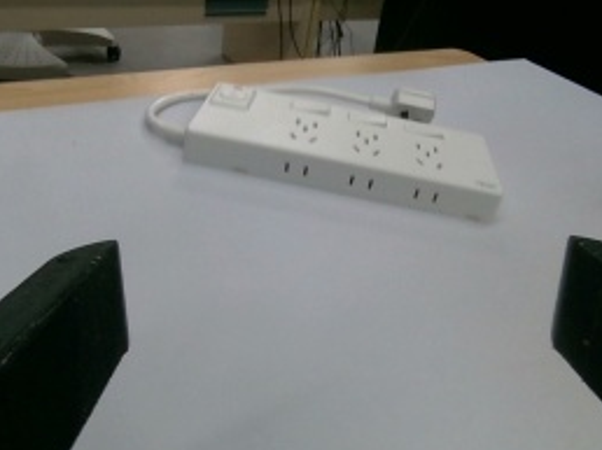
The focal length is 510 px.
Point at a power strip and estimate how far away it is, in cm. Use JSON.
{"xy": [290, 138], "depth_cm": 34.4}
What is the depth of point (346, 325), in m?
0.253
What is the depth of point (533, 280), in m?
0.303
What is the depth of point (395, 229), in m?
0.323
